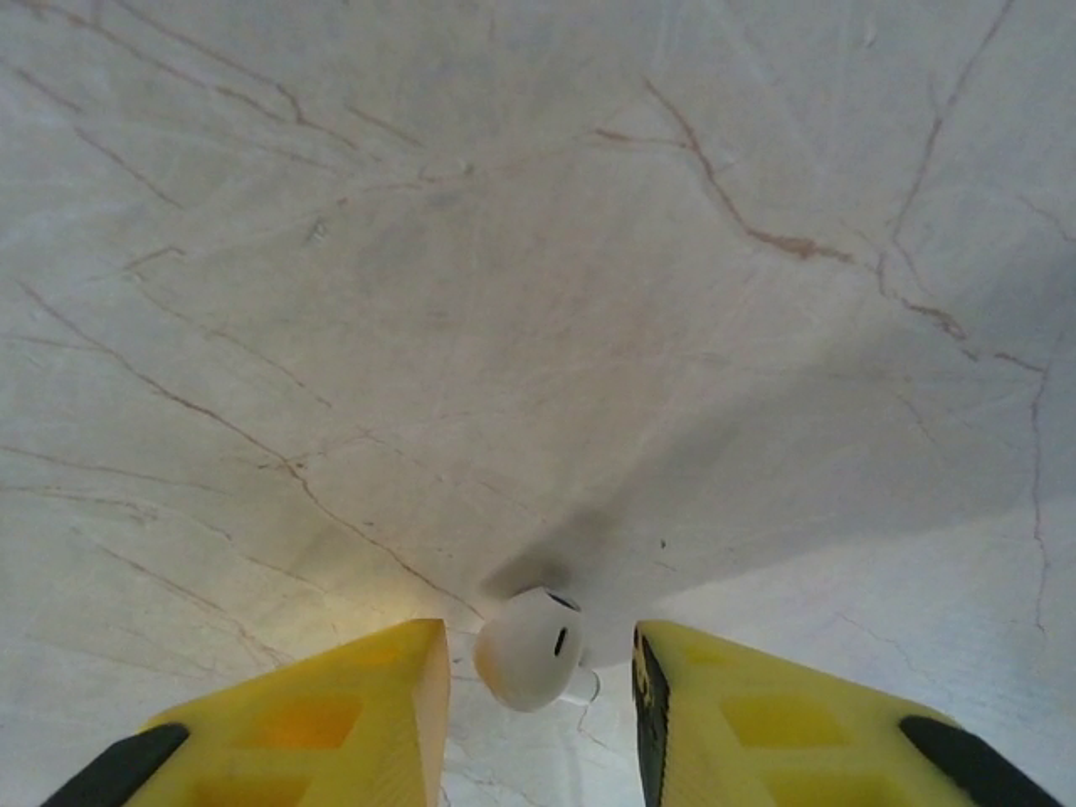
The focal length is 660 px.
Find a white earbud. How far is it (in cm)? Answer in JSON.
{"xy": [528, 648], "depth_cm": 8.6}
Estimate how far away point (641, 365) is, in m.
0.070
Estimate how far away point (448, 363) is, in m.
0.065
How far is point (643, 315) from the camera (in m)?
0.066
